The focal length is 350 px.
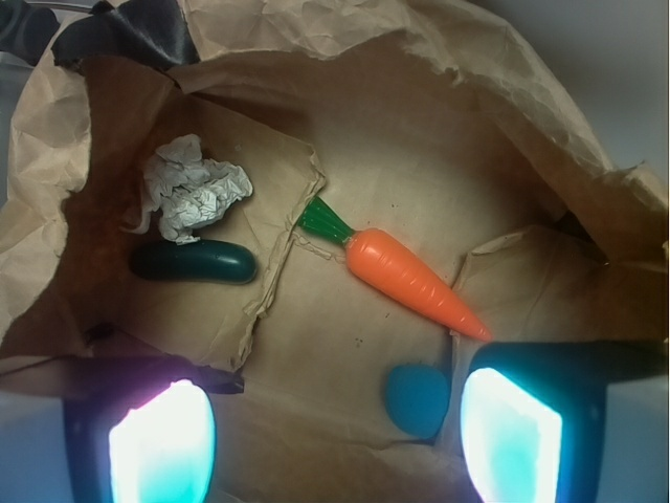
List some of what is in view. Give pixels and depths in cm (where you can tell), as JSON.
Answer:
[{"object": "carrot", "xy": [403, 277], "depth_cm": 18.2}, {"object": "blue ball", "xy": [418, 400], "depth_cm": 18.2}, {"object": "crumpled paper wad", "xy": [194, 193], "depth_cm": 18.0}, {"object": "brown paper bag", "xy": [440, 63]}, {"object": "dark green toy cucumber", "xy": [194, 263], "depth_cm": 18.4}]

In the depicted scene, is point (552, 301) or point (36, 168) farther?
point (552, 301)

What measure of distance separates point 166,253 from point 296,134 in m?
0.097

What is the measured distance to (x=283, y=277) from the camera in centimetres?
20.2

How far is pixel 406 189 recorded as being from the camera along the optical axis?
19.5 cm

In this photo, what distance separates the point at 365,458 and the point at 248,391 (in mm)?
80

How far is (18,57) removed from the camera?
8.92 inches

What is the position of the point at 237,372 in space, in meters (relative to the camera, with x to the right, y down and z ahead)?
(-0.048, 0.068, 0.202)

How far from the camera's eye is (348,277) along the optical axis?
203mm

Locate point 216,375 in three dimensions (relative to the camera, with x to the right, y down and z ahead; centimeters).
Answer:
(-5.8, 6.8, 19.5)

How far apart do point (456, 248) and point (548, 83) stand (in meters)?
0.111

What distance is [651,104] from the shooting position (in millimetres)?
199

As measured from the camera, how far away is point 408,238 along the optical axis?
0.647 feet

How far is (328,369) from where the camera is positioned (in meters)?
0.205

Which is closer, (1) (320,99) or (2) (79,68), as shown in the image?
(2) (79,68)

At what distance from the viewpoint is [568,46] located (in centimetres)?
20.0

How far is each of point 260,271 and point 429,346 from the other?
4.30 inches
